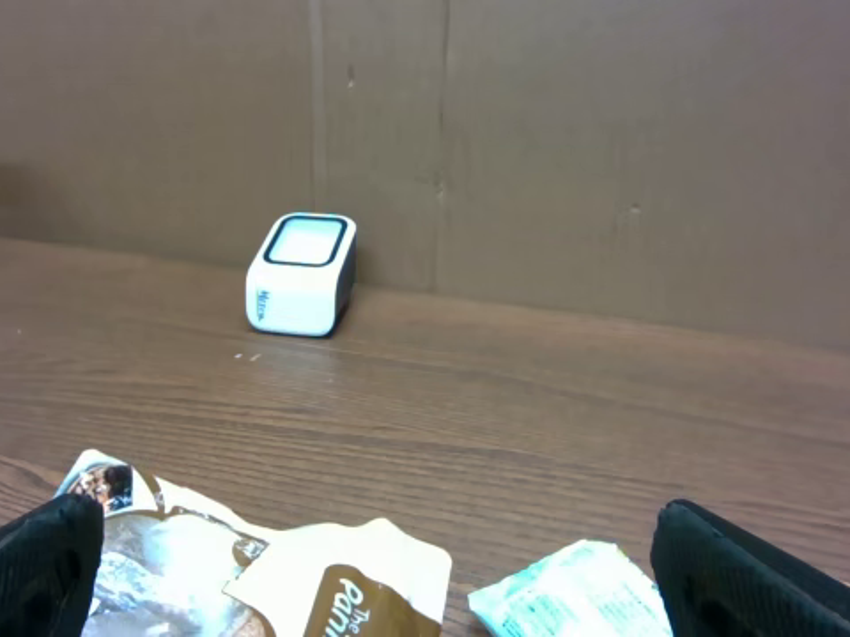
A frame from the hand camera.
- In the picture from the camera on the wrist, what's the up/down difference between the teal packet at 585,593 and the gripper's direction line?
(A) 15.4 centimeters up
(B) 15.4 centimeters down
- (B) 15.4 centimeters down
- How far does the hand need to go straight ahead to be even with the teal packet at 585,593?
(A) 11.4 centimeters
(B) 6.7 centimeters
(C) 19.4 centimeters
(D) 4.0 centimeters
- (A) 11.4 centimeters
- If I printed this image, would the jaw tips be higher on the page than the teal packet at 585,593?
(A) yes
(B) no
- (A) yes
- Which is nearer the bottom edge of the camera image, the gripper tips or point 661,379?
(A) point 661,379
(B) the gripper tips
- (B) the gripper tips
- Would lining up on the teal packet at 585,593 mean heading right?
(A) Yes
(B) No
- (A) Yes
